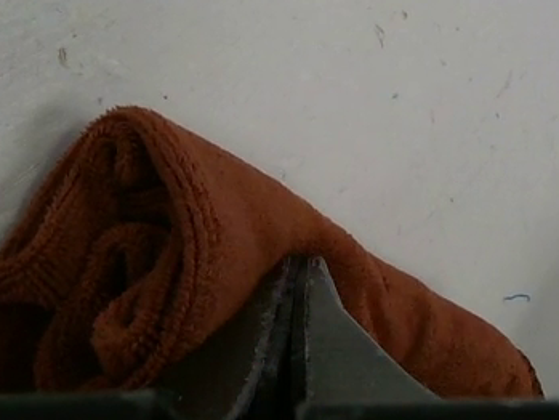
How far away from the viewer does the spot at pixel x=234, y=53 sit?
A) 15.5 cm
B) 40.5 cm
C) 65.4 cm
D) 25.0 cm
A
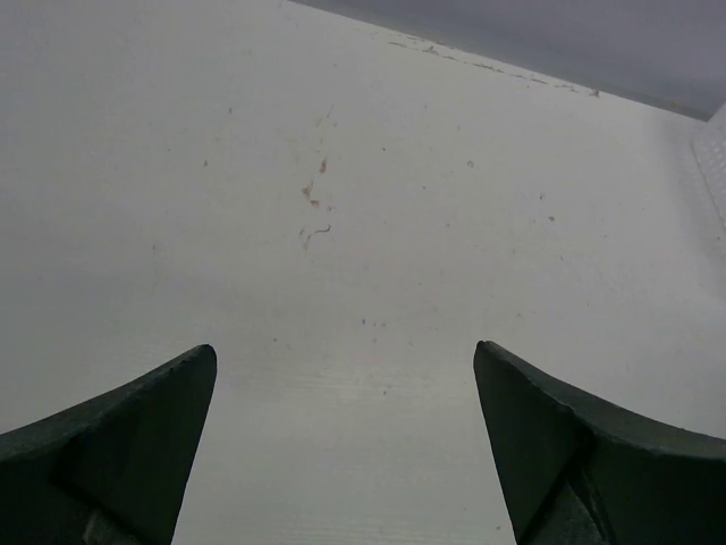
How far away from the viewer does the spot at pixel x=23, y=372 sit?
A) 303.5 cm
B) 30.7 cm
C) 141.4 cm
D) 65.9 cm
B
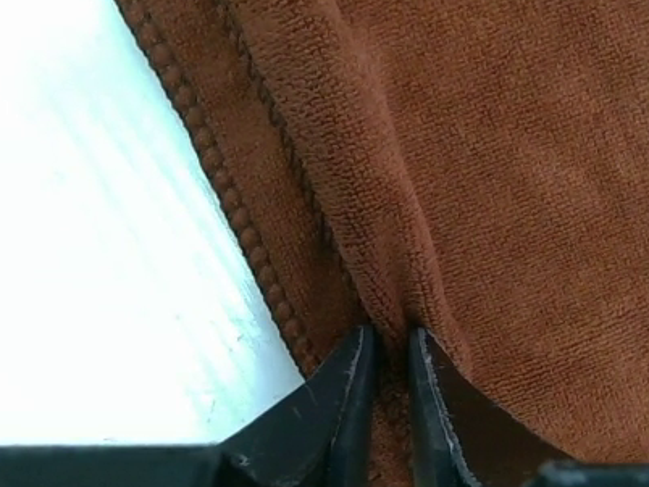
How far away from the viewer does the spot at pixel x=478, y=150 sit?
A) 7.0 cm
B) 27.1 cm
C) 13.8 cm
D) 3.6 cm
C
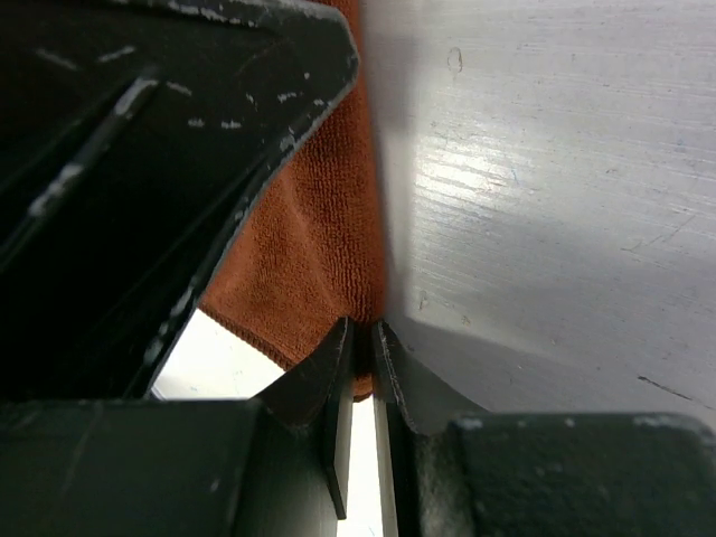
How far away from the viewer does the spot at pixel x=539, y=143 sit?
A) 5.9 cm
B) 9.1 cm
B
